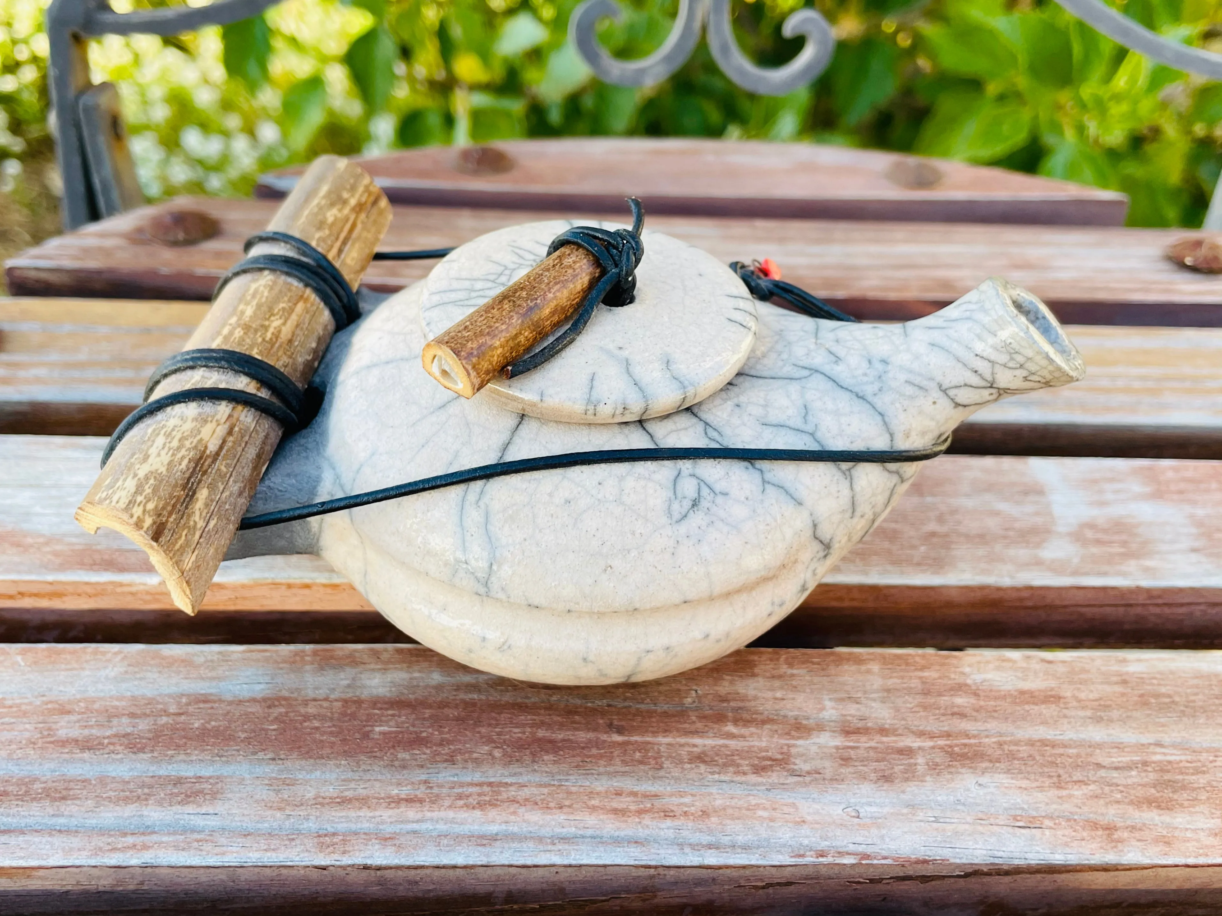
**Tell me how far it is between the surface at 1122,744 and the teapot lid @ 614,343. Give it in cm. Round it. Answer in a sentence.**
The distance of the surface at 1122,744 from the teapot lid @ 614,343 is about 17 centimeters.

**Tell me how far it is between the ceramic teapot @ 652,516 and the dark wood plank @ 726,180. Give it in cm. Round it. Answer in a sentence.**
The distance of the ceramic teapot @ 652,516 from the dark wood plank @ 726,180 is about 30 centimeters.

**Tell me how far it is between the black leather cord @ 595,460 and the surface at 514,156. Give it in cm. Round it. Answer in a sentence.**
The distance of the black leather cord @ 595,460 from the surface at 514,156 is about 31 centimeters.

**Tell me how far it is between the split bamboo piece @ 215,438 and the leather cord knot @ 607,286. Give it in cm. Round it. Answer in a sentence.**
The distance of the split bamboo piece @ 215,438 from the leather cord knot @ 607,286 is about 10 centimeters.

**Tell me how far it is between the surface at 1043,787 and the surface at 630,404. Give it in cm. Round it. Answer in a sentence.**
The distance of the surface at 1043,787 from the surface at 630,404 is about 15 centimeters.

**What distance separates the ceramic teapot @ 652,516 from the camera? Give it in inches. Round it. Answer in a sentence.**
The estimated depth of the ceramic teapot @ 652,516 from the camera is 11 inches.

